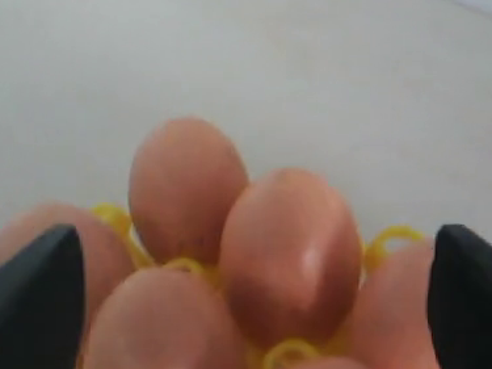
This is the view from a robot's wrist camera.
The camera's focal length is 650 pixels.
[INFO] TCP advance needed to reach the brown egg located at 289,264: 5cm.
